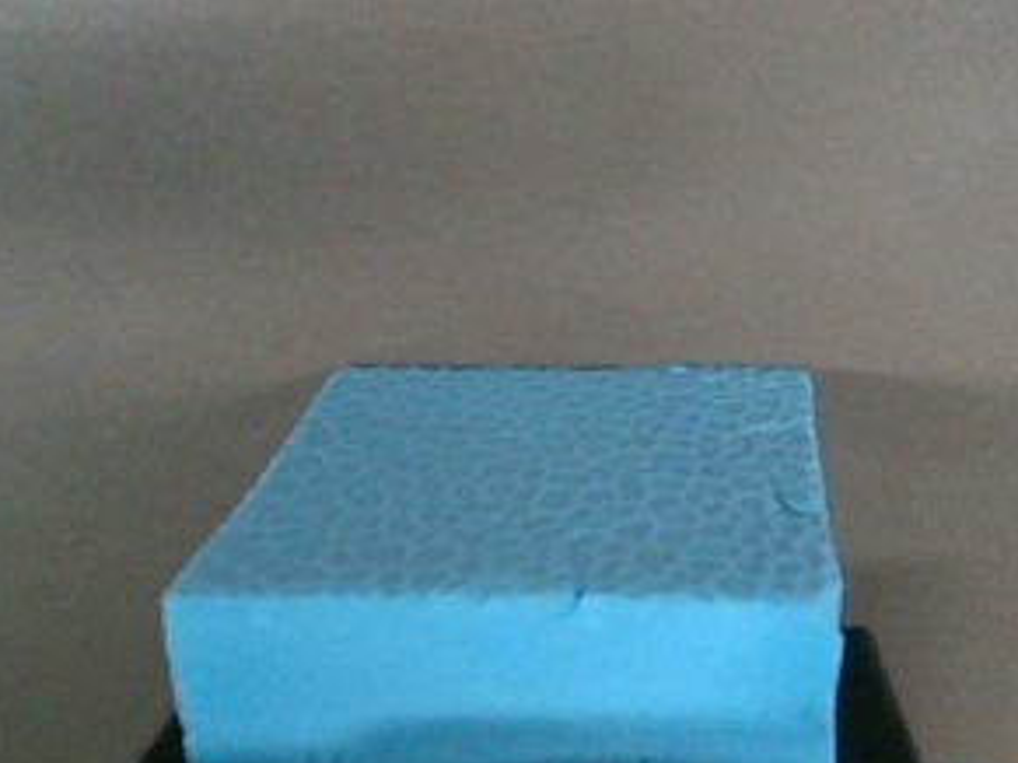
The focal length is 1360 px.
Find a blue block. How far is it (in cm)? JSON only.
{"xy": [502, 645], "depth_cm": 11.8}
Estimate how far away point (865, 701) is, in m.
0.136
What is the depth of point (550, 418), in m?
0.152
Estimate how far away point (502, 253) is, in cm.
16.5
